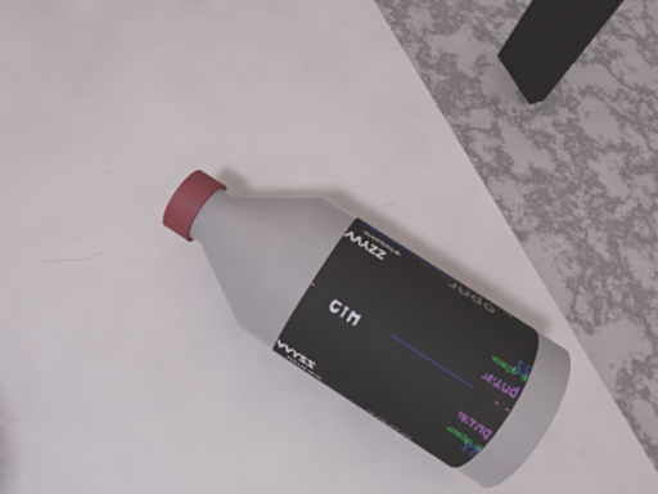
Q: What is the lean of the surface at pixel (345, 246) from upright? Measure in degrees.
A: Approximately 82°.
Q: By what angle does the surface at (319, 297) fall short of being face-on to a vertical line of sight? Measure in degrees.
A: Approximately 32°.
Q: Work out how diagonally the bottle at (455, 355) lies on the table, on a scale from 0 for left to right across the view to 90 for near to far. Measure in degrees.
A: Approximately 31°.
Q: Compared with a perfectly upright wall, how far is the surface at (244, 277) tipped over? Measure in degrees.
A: Approximately 32°.
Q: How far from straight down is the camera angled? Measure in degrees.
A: Approximately 29°.
